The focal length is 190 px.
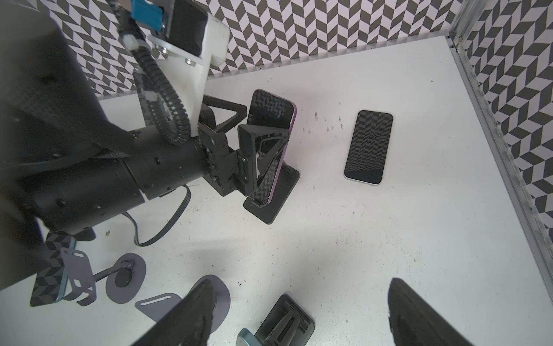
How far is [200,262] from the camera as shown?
1.217 ft

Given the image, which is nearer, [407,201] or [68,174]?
[68,174]

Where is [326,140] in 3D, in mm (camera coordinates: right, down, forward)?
(84, -78, 416)

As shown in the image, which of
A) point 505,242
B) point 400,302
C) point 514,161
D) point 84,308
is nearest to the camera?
point 400,302

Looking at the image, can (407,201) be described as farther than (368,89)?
No

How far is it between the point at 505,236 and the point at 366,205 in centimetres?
21.3

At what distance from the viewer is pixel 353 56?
486mm

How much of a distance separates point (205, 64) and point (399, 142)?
0.373 m

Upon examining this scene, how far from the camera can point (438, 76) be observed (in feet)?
1.414

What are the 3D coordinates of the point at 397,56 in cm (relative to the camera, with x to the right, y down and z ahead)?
(26.5, -27.9, 46.8)

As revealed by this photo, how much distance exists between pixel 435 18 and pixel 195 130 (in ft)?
1.905

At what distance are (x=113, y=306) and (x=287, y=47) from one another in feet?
2.128

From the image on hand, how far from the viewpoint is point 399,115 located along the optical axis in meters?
0.411

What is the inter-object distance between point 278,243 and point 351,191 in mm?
165

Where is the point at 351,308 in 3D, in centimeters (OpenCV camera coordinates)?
(10.1, 19.2, 30.7)

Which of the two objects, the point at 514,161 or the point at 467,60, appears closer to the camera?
the point at 514,161

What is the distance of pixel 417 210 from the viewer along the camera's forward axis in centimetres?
34.0

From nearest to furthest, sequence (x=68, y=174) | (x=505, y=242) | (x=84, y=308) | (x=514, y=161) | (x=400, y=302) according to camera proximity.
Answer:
1. (x=400, y=302)
2. (x=68, y=174)
3. (x=505, y=242)
4. (x=514, y=161)
5. (x=84, y=308)

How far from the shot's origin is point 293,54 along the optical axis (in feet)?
1.644

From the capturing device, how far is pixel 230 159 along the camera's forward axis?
188 millimetres

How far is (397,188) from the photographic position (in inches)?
14.12

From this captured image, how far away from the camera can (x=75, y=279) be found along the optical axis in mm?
319

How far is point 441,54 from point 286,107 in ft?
1.500
